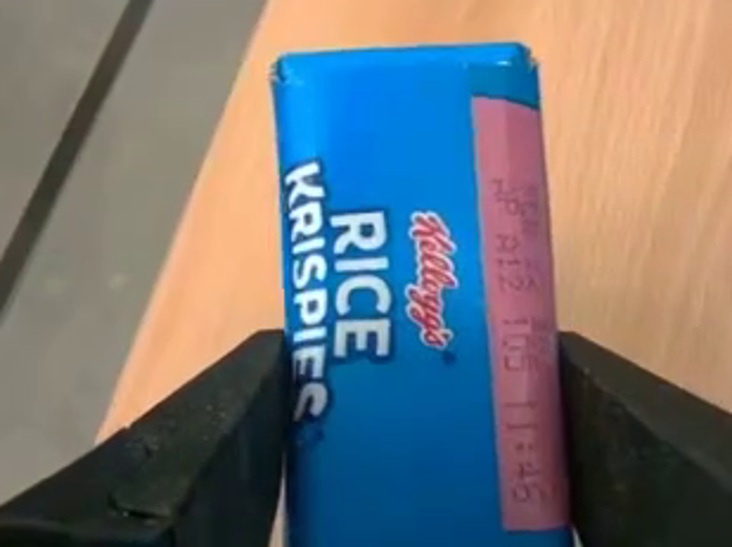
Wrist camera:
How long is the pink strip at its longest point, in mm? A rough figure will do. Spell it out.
fifty-three millimetres
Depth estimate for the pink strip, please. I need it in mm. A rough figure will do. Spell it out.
one hundred one millimetres
